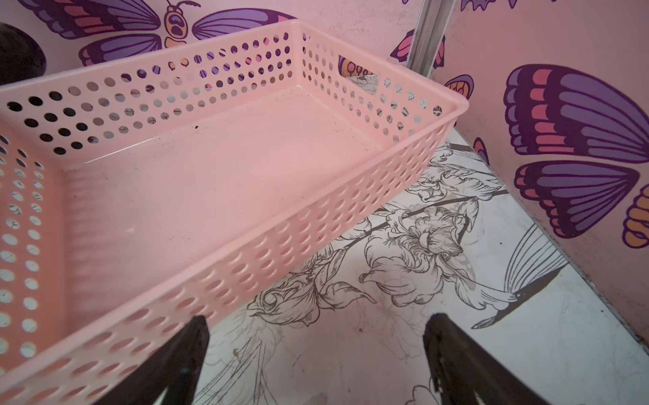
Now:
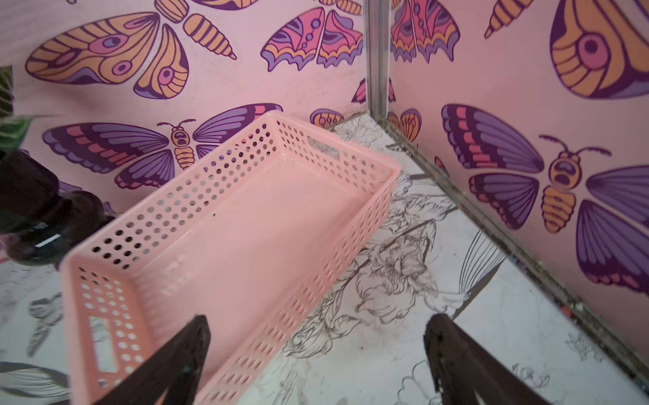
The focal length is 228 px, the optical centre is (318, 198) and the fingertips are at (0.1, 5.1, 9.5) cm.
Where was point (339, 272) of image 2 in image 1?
[344, 227]
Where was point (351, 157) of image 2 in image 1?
[395, 87]
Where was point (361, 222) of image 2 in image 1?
[385, 169]
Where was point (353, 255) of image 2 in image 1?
[366, 213]
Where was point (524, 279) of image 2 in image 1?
[593, 295]
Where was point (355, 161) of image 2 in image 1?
[398, 94]
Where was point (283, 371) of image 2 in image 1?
[242, 335]
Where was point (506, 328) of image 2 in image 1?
[567, 352]
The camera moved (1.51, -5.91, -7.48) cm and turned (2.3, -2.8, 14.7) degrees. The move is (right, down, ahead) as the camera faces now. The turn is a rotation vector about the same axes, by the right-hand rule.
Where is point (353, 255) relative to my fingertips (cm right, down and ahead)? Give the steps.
In image 1: (366, 213)
Lens distortion: small
Corrected for the turn = (366, 213) rotated by (-2.3, 2.8, -14.7) degrees = (381, 208)
Shift in y = 208 - 255 = -47 px
Pixels from centre = 208 - 198 = 10 px
Depth = (focal length * move down - pixels from centre * move ahead) / shift = (228 * (-5.91) - 10 * (-7.48)) / (-47) = (-1347.48 - (-74.8)) / (-47) = -1272.68 / (-47) = 27.1 cm
Right of the camera ≈ 4.1 cm
Down from the camera ≈ 6.4 cm
From the fingertips = (right, down, depth) - fingertips = (4.1, 6.4, 27.1) - (0.1, 5.1, 9.5) = (4.0, 1.3, 17.6) cm
Is that point where the fingertips would close? no
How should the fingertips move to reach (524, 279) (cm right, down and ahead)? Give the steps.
In image 1: (593, 295)
Lens distortion: small
Corrected for the turn = (593, 295) rotated by (-2.3, 2.8, -14.7) degrees = (644, 232)
Shift in x = 644 - 524 = 120 px
Pixels from centre = 644 - 318 = 326 px
Depth = (focal length * move right - pixels from centre * move ahead) / shift = (228 * 1.51 - 326 * (-7.48)) / 120 = (344.28 - (-2438.48)) / 120 = 2782.76 / 120 = 23.2 cm
Right of the camera ≈ 21.0 cm
Down from the camera ≈ 7.7 cm
From the fingertips = (right, down, depth) - fingertips = (21.0, 7.7, 23.2) - (0.1, 5.1, 9.5) = (20.9, 2.6, 13.7) cm
Is that point where the fingertips would close? no
